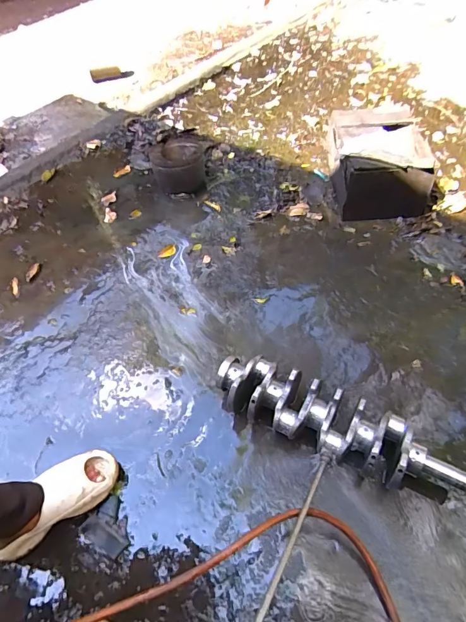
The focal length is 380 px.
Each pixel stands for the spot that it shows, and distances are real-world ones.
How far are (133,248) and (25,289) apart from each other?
1.275 ft

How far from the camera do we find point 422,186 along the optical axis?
47.81 inches

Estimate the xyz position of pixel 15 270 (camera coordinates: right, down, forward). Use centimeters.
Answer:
(-77.4, -14.3, 136.9)

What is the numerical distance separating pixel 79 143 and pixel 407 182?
1505mm

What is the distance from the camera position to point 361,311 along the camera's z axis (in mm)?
1116

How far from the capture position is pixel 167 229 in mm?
1404

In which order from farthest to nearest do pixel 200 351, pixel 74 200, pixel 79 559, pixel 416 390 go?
1. pixel 74 200
2. pixel 200 351
3. pixel 416 390
4. pixel 79 559

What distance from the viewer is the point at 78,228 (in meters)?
1.480

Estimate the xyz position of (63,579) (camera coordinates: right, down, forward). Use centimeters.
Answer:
(-34.8, 54.9, 78.9)

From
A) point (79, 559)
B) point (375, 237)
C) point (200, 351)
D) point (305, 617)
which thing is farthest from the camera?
point (375, 237)

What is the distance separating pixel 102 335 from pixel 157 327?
168 mm

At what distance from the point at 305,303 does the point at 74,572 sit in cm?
87.3

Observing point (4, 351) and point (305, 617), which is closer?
point (305, 617)

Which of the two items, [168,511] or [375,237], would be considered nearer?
[168,511]

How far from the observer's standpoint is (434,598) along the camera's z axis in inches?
27.54

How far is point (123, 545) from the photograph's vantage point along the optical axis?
2.607ft

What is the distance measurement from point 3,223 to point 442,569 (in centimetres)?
178.1

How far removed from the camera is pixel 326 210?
1.416 metres

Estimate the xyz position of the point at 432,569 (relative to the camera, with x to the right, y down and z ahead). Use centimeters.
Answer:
(37.8, 49.0, 73.1)

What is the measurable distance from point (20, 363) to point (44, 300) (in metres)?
0.256

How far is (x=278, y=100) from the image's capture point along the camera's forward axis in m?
1.981

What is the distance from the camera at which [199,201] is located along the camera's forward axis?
60.20 inches

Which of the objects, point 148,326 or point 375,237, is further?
point 375,237
